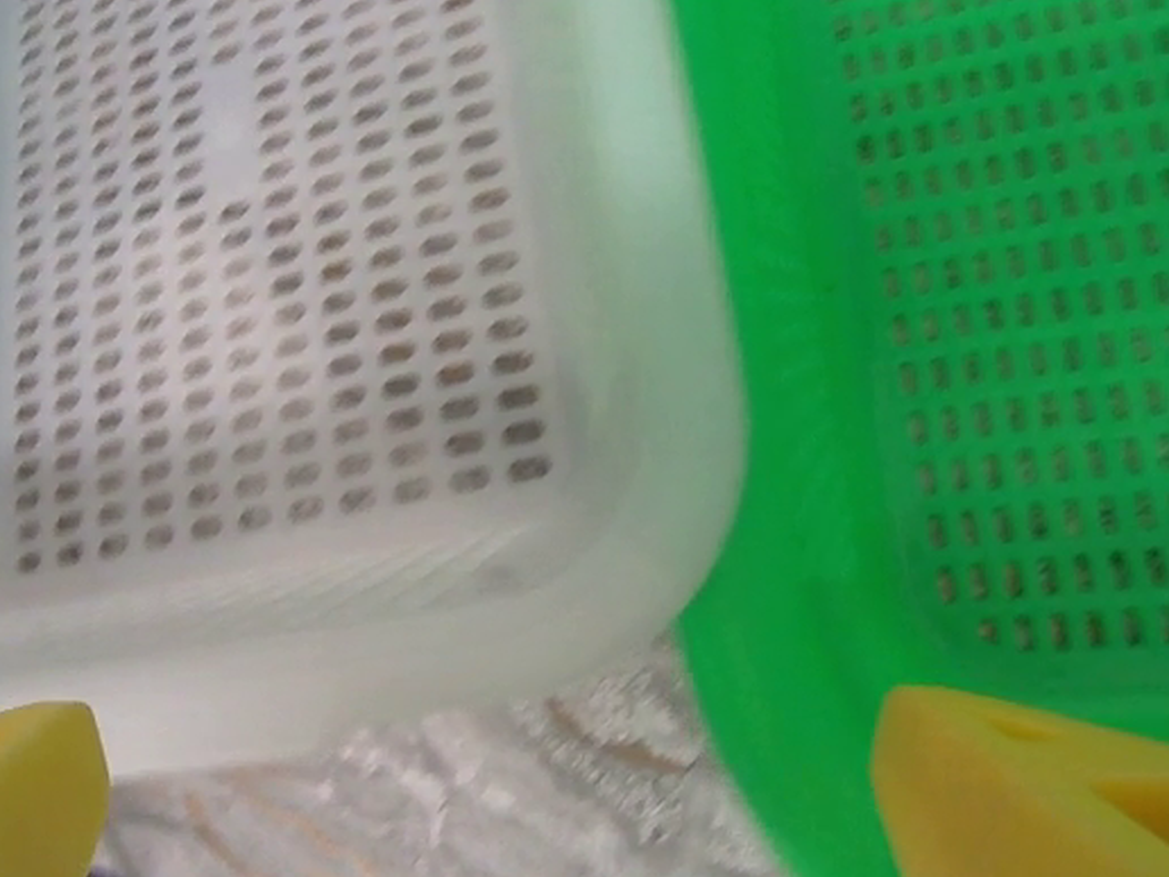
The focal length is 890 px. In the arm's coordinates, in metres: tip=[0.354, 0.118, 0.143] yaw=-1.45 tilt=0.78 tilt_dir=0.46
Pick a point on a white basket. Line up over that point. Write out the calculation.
White basket: at (245, 368)
Spot straight below the gripper: (546, 721)
Gap right in the picture: about -0.110 m
Gap up in the picture: about 0.090 m
Picture right, in the arm's axes = (cos(yaw), sin(yaw)) = (cos(-1.45), sin(-1.45)) = (0.121, -0.993)
Picture up, in the arm's axes = (-sin(yaw), cos(yaw)) = (0.993, 0.121)
Move = gap right * picture right + gap up * picture up = -0.110 * (0.121, -0.993) + 0.090 * (0.993, 0.121) = (0.076, 0.120) m
New position = tip + move = (0.354, 0.118) + (0.076, 0.120) = (0.430, 0.238) m
Length of the move = sqrt(0.076^2 + 0.120^2) = 0.142 m
Already lined up (within 0.02 m)? 0.142 >= 0.02, so no
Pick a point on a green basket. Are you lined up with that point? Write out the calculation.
Green basket: at (945, 50)
Spot straight below the gripper: (546, 721)
Gap right in the picture: about 0.084 m
Gap up in the picture: about 0.150 m
Picture right, in the arm's axes = (cos(yaw), sin(yaw)) = (cos(-1.45), sin(-1.45)) = (0.121, -0.993)
Picture up, in the arm's axes = (-sin(yaw), cos(yaw)) = (0.993, 0.121)
Move = gap right * picture right + gap up * picture up = 0.084 * (0.121, -0.993) + 0.150 * (0.993, 0.121) = (0.159, -0.065) m
New position = tip + move = (0.354, 0.118) + (0.159, -0.065) = (0.513, 0.053) m
Length of the move = sqrt(0.159^2 + (-0.065)^2) = 0.172 m
Lined up (within 0.02 m)? 0.172 >= 0.02, so no
